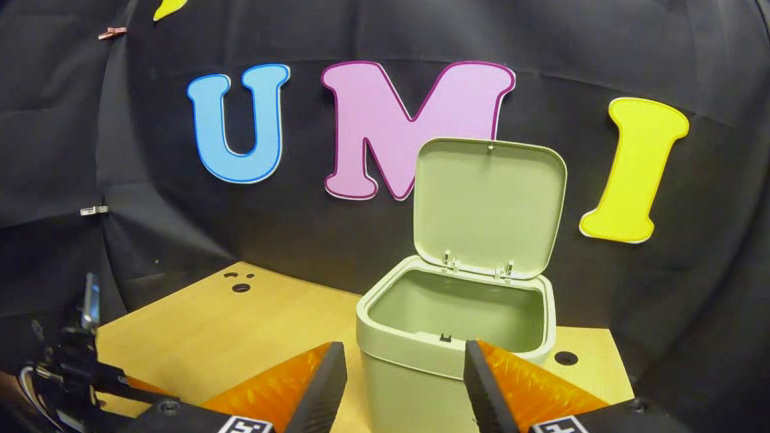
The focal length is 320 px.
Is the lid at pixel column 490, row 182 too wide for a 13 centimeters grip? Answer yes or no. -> Yes.
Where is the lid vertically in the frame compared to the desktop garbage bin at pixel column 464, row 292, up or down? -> up
